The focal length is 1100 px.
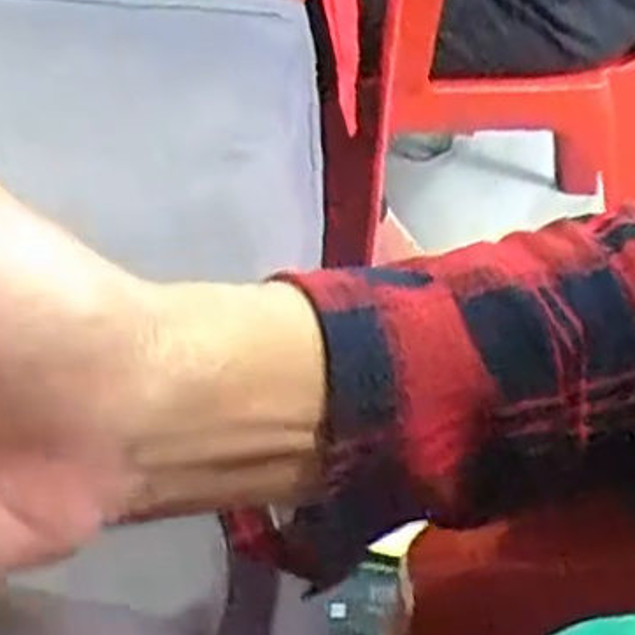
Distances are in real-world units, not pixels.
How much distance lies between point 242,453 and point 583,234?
13.5 cm

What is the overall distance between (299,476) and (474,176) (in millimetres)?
1299

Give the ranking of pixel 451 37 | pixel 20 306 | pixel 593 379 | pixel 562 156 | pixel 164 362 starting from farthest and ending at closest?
pixel 562 156 > pixel 451 37 > pixel 593 379 > pixel 164 362 > pixel 20 306

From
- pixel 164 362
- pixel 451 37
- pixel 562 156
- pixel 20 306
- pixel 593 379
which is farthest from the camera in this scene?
pixel 562 156

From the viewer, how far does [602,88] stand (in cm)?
103.3

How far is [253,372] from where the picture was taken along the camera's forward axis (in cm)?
23.3

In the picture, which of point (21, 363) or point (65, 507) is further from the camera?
point (65, 507)

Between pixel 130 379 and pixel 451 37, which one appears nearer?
pixel 130 379

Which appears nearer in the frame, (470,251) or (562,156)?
(470,251)

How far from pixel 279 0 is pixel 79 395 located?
45.9cm

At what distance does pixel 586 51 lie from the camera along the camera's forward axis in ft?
3.46

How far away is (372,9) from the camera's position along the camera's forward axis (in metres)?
0.90

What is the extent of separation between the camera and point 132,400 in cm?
21.0

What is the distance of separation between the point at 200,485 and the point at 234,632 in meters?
0.16

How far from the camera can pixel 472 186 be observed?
5.007 feet

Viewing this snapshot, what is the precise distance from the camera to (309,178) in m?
0.67

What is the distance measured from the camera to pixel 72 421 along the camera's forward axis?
20.5 cm

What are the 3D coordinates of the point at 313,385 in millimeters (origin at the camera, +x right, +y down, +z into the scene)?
(-1, 15, 248)

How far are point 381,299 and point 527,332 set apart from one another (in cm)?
4.6

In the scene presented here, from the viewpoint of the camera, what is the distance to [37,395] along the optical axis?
0.651 feet

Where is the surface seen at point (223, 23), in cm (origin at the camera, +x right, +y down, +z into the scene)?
(-5.1, -15.9, 59.6)

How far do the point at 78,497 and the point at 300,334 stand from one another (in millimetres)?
61

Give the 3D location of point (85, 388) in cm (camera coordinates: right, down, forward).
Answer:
(-4.3, 1.3, 20.2)
